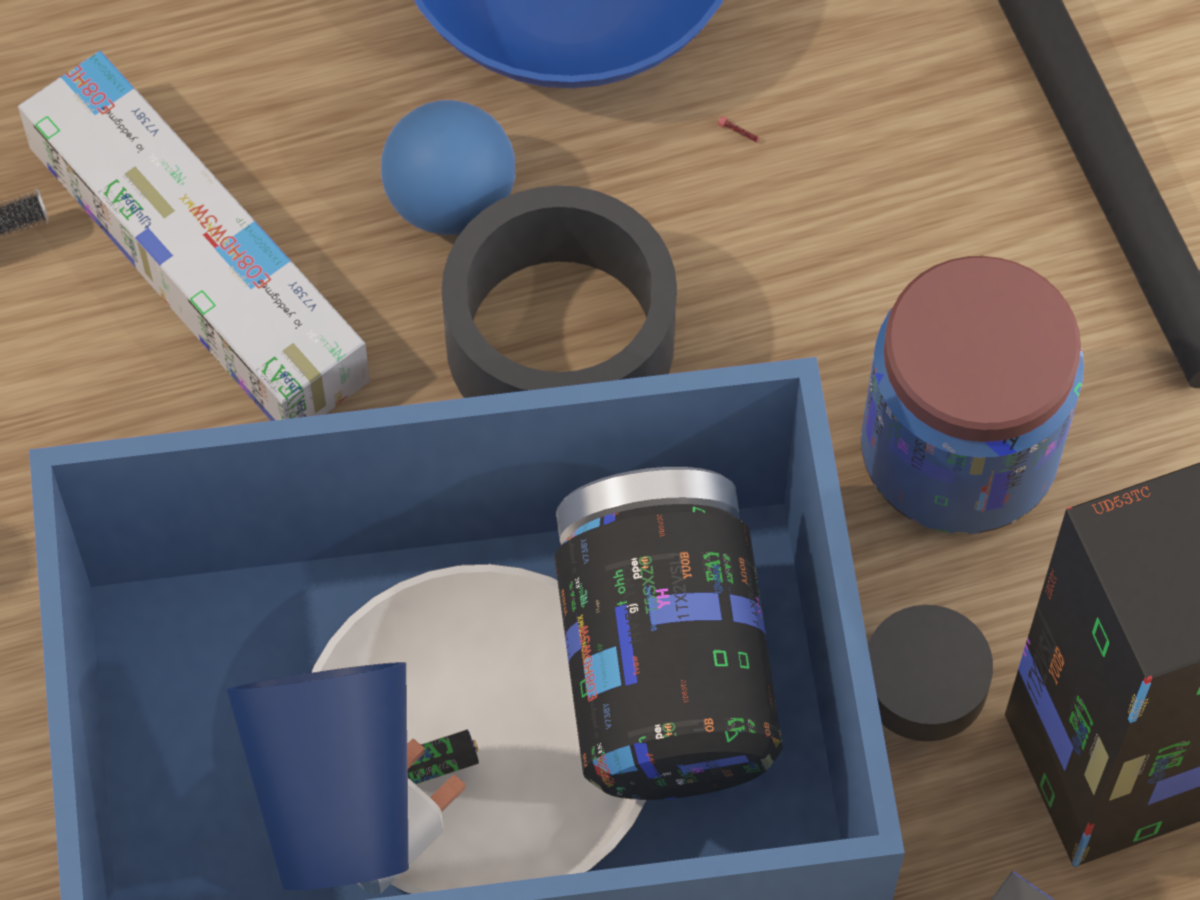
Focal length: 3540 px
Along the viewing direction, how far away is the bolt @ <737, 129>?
Maybe 5.0 feet.
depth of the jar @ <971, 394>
It's 4.5 feet away.
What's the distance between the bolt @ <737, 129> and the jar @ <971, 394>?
Roughly 0.7 feet in a straight line.
